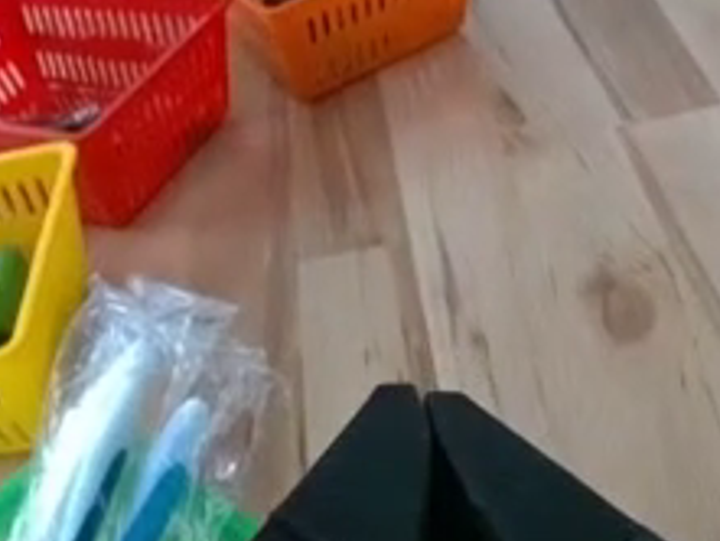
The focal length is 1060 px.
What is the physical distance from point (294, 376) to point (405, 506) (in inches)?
11.27

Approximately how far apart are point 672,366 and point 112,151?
0.751 ft

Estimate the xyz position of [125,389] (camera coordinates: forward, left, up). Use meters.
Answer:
(0.257, 0.058, -0.029)

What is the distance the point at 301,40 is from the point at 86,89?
13.3cm

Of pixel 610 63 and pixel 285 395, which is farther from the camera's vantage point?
pixel 610 63

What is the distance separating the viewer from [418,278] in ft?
1.265

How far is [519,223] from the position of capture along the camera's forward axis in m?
0.398

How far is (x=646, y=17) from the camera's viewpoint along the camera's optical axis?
0.485 metres

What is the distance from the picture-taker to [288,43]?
0.458 m

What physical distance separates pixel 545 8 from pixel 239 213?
187 mm

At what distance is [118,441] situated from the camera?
251 mm

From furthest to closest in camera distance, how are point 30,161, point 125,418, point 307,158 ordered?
point 307,158 → point 30,161 → point 125,418

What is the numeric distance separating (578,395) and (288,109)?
0.221 meters

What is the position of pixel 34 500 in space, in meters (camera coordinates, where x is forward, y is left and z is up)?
(0.256, 0.080, -0.056)

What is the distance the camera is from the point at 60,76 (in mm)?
536

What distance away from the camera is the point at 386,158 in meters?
0.446

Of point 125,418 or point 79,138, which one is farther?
point 79,138

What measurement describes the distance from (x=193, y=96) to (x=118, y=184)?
57 millimetres

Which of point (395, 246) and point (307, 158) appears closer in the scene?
point (395, 246)

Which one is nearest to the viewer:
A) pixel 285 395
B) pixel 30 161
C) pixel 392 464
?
pixel 392 464

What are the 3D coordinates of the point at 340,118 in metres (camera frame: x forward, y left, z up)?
(0.475, 0.009, 0.068)

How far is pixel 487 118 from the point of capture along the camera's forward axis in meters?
0.451

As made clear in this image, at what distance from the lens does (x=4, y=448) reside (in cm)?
35.4
